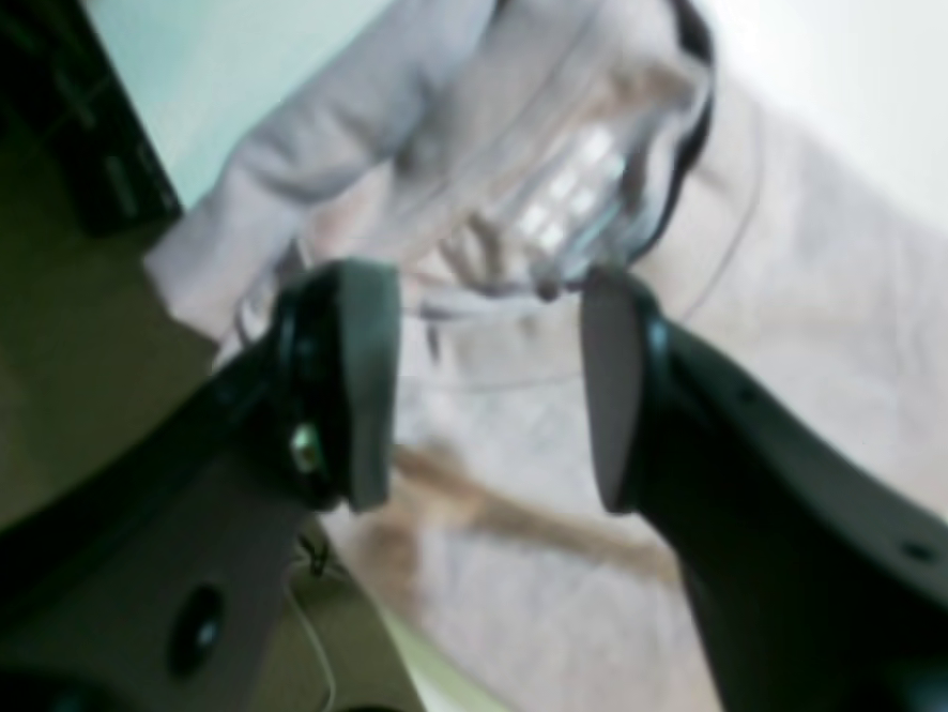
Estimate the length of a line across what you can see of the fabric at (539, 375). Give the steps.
Real size ≈ 20.8 cm
Opposite edges: (343, 555), (805, 134)
Size in the image = √((805 − 343)² + (555 − 134)²) = 625 px
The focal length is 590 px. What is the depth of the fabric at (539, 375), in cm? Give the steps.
Depth = focal length × real size ÷ size in the image = 590 × 20.8 ÷ 625 = 19.6 cm
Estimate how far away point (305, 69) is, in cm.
19.8
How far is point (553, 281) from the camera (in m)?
0.187
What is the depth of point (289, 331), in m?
0.085
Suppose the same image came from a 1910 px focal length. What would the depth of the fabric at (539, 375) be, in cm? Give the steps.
Depth = focal length × real size ÷ size in the image = 1910 × 20.8 ÷ 625 = 63.6 cm
